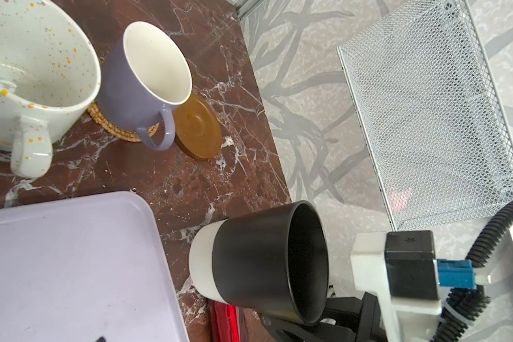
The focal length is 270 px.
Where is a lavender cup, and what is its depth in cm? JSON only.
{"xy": [145, 87], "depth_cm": 27.0}
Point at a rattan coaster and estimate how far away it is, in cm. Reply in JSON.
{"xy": [127, 135], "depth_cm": 34.3}
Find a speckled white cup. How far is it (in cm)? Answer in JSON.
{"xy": [21, 63], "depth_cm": 25.3}
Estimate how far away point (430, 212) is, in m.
0.521
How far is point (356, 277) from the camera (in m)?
0.172
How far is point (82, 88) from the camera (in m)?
0.237
